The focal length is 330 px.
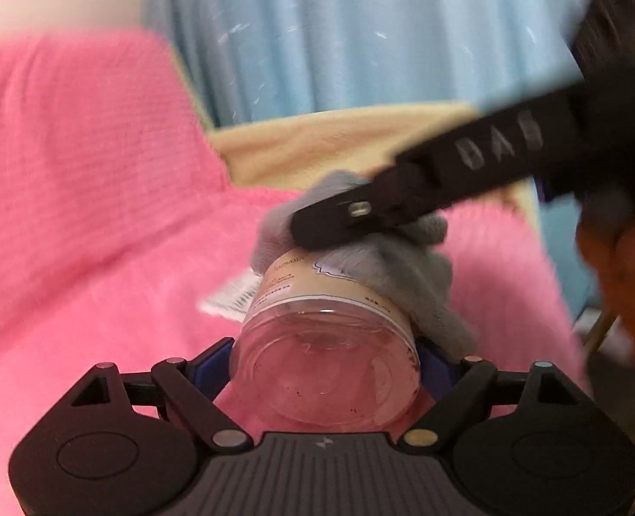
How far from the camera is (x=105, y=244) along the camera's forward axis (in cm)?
35.1

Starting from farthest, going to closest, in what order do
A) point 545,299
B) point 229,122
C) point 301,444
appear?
point 229,122, point 545,299, point 301,444

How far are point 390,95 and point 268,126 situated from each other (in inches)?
8.85

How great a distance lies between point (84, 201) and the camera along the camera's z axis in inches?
13.00

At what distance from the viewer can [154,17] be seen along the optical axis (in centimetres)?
52.0

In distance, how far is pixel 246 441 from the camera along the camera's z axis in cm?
6.0

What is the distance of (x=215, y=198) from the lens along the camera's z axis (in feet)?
1.727

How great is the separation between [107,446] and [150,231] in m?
0.419

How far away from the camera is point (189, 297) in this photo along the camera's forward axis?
0.905ft

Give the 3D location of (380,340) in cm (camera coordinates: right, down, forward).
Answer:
(2.2, 2.9, 11.1)

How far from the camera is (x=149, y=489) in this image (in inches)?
1.60

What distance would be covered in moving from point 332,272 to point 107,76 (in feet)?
1.661

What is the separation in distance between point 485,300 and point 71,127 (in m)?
0.507

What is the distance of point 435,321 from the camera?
0.403ft

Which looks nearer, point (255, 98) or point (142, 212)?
point (142, 212)

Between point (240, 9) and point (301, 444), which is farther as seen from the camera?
point (240, 9)

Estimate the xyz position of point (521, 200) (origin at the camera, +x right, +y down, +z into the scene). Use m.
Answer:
(0.281, -0.082, 0.381)

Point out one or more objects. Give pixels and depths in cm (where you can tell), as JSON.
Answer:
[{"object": "white tag", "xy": [235, 297], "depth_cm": 26.7}, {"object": "beige paper label", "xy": [309, 279], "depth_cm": 11.8}, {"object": "cream cushion", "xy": [317, 145], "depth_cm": 50.7}, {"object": "grey cloth", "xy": [408, 279], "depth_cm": 12.4}, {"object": "clear plastic jar", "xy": [326, 371]}, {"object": "pink ribbed blanket", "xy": [87, 245], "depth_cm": 32.7}]
